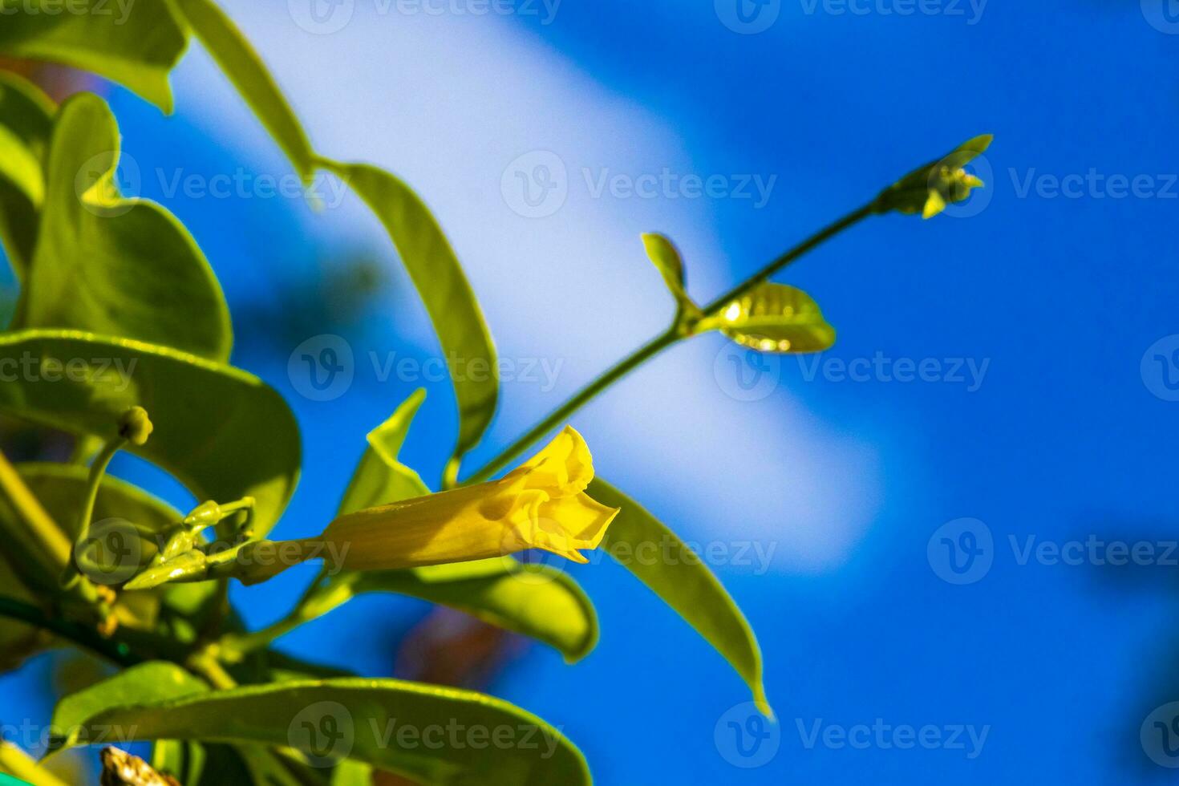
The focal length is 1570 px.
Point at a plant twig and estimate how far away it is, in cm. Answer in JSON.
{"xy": [660, 344], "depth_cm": 20.7}
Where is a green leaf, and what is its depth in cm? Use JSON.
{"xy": [436, 291], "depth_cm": 22.5}
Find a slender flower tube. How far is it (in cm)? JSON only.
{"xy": [439, 526], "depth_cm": 17.6}
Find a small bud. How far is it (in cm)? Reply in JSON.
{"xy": [935, 183], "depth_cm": 20.3}
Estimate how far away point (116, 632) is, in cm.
19.8
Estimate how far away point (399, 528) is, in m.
0.177
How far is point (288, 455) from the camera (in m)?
0.205
